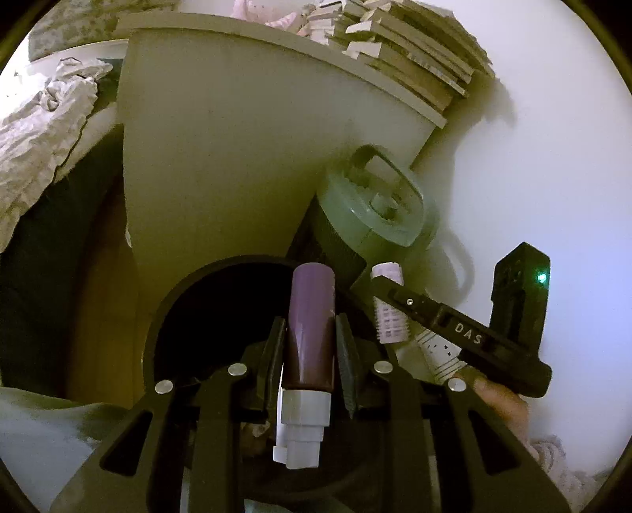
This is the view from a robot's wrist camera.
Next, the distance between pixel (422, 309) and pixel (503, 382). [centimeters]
About 8.7 cm.

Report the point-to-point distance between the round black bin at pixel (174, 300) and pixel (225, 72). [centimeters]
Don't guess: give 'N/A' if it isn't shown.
It comes to 30.1 cm.

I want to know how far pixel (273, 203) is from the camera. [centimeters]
44.8 cm from the camera.

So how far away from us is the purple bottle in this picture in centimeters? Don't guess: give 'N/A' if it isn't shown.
It's about 11.9 cm away.

